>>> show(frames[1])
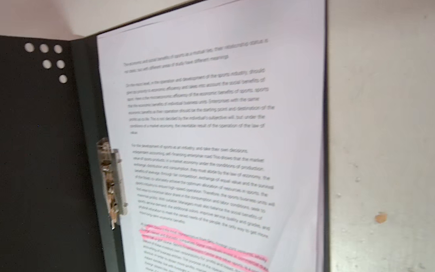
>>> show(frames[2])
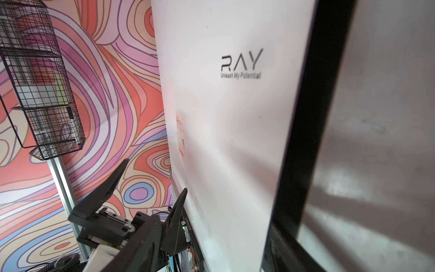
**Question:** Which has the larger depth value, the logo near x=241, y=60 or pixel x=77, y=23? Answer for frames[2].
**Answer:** Pixel x=77, y=23

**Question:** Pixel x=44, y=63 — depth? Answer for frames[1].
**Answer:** Roughly 26.5 centimeters

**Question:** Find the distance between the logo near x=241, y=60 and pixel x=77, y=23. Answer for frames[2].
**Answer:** Roughly 64.2 centimeters

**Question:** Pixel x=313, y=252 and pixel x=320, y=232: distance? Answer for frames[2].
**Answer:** Roughly 1.6 centimeters

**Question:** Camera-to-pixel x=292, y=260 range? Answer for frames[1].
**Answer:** Roughly 22.6 centimeters

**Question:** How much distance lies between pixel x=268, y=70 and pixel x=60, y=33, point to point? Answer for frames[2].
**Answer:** Roughly 67.2 centimeters

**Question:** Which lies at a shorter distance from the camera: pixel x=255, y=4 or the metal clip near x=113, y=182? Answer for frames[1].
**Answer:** Pixel x=255, y=4

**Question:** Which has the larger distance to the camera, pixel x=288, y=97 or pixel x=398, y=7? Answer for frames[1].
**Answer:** Pixel x=288, y=97

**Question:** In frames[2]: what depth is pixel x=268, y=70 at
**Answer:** Roughly 7.0 centimeters

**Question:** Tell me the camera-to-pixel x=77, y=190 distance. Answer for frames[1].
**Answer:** Roughly 30.1 centimeters

